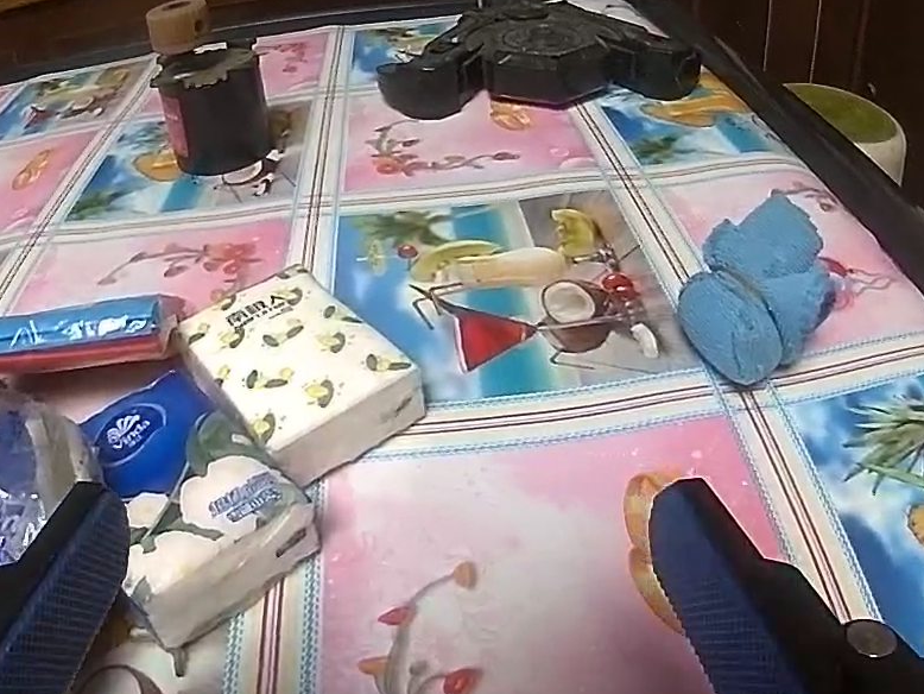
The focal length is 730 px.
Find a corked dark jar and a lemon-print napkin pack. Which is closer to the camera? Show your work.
Corked dark jar: pixel (207, 106), depth ≈ 35.5 cm
Lemon-print napkin pack: pixel (308, 367), depth ≈ 21.3 cm
Comparison: 21.3 < 35.5
Closer: lemon-print napkin pack
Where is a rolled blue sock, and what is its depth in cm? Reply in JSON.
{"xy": [759, 296], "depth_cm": 20.4}
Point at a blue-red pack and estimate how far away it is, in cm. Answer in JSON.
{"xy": [70, 338], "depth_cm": 21.5}
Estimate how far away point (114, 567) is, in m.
0.099
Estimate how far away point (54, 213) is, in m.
0.362
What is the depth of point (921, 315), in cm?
22.7
